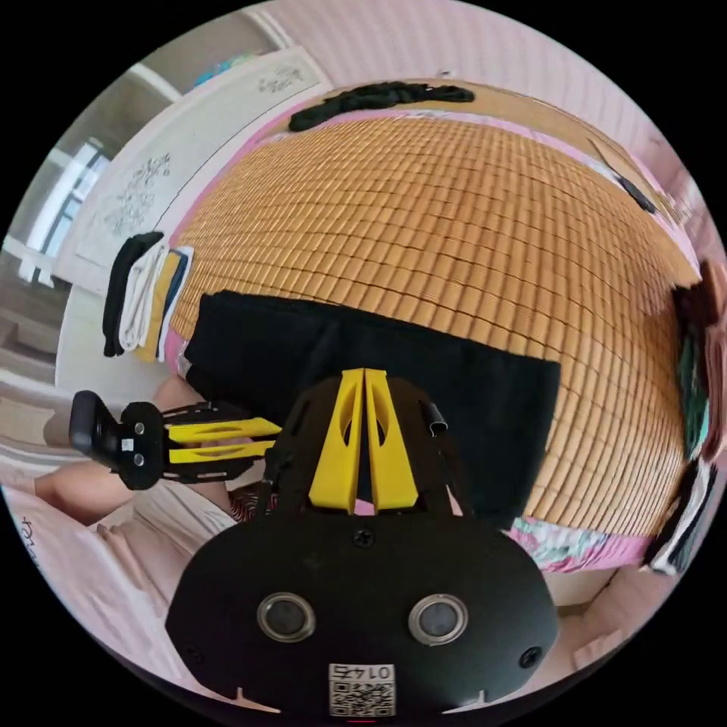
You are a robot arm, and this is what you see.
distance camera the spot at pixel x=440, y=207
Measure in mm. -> 237 mm
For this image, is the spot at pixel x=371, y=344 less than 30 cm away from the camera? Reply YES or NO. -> YES
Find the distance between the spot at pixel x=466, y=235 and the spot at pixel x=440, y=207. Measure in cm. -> 6.4 cm
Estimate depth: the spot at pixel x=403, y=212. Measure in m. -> 0.252 m
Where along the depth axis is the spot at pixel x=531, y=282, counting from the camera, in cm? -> 18.9 cm
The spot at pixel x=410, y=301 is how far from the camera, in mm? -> 231 mm
